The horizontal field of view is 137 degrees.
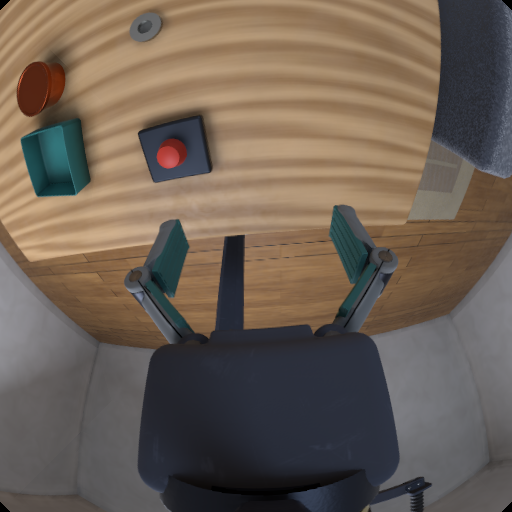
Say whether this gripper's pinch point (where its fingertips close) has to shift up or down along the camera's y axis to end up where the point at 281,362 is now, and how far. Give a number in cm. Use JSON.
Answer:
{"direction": "down", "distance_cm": 4.7}

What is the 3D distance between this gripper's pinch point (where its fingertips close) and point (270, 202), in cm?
27.2

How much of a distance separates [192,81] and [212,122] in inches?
3.00

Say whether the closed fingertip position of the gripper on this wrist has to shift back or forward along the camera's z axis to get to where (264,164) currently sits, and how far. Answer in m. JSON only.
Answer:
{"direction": "forward", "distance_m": 0.204}

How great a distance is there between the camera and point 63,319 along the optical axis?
86.99 inches

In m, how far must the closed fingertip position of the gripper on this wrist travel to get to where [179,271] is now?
0.056

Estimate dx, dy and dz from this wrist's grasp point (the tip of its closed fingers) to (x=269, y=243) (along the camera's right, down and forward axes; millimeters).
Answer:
(88, -63, 1270)

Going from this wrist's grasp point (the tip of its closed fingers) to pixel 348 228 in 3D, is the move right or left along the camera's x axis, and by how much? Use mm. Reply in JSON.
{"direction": "right", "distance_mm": 49}

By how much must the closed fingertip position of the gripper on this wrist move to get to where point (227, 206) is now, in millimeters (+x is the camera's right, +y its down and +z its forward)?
(-55, -75, 262)

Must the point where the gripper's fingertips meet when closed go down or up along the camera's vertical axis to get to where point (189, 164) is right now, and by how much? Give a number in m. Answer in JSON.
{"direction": "up", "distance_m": 0.128}

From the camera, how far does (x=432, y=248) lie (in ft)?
4.844

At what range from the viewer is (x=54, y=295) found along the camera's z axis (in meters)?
1.906

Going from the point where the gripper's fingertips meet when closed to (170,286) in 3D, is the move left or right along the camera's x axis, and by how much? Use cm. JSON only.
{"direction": "left", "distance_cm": 4.7}

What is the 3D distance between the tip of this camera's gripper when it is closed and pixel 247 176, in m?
0.250

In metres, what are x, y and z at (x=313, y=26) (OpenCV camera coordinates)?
(0.082, -0.328, 0.169)

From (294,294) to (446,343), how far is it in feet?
10.087

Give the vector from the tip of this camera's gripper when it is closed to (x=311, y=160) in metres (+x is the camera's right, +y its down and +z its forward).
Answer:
(0.094, -0.144, 0.198)

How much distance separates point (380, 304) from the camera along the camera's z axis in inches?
81.98

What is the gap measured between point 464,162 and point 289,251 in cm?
147.8

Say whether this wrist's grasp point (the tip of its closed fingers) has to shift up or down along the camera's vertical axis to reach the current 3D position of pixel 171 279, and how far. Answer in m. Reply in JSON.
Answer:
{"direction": "down", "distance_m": 0.033}
